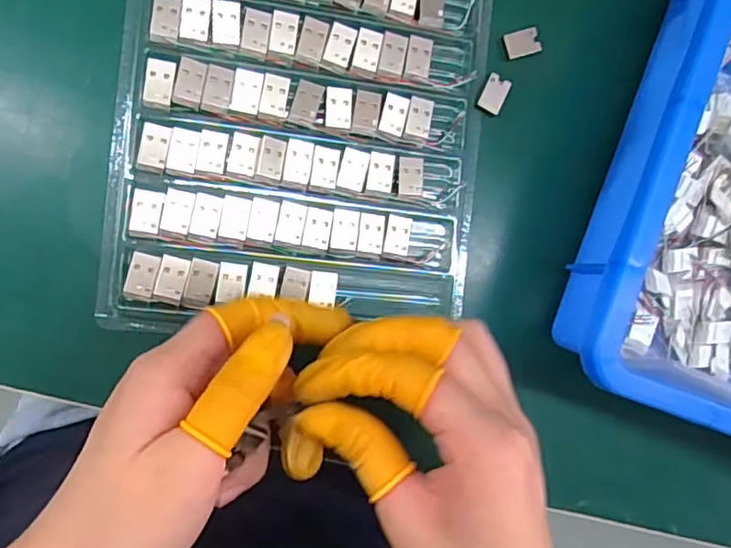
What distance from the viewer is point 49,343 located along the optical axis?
25.6 centimetres

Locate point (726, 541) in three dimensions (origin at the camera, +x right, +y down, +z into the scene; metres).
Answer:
(0.195, 0.144, 0.341)

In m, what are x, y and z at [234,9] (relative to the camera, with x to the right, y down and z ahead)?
(-0.058, -0.116, 0.261)

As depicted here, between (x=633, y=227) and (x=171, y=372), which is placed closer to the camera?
(x=171, y=372)

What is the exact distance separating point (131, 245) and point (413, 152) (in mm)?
133

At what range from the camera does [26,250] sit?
253mm

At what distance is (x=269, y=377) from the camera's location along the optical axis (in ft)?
0.690

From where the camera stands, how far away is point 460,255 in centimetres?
29.5

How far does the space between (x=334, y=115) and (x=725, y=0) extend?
16.9 centimetres

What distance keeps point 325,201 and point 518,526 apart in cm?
15.3

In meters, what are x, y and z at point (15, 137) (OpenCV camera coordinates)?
(-0.149, -0.058, 0.251)

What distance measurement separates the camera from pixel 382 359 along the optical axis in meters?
0.220

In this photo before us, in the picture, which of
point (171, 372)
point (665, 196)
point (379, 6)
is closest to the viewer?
point (171, 372)

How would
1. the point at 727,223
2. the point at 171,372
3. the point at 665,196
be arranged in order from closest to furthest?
the point at 171,372
the point at 665,196
the point at 727,223

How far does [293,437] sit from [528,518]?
89 mm

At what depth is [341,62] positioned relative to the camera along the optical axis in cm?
27.5

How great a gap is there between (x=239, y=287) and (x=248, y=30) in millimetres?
113

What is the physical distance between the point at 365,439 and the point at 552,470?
138mm

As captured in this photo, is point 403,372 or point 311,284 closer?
point 403,372

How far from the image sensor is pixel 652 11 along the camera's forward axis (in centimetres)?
32.2

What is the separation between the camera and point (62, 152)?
0.838 ft

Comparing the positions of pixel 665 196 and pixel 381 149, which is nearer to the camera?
pixel 665 196

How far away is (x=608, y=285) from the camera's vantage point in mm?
254
